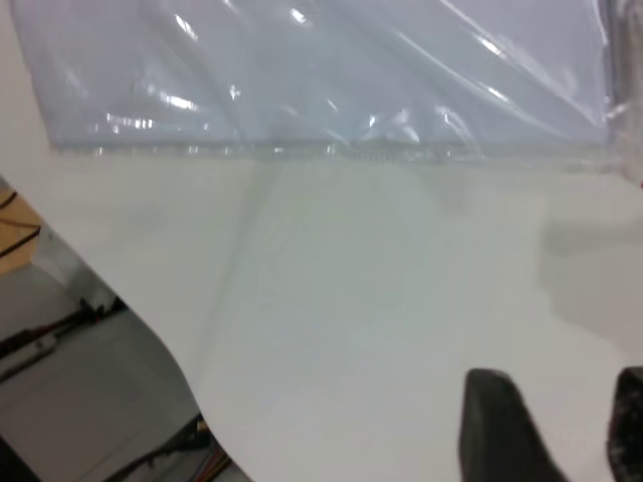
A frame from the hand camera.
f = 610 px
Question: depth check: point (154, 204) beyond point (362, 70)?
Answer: Yep

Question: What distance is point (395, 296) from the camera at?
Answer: 20.6 centimeters

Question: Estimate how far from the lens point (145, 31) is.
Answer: 21.6 centimeters

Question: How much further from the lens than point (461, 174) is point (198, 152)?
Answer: 4.9 centimeters

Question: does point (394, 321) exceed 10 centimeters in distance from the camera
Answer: Yep

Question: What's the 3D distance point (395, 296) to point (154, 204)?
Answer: 10.8 centimeters

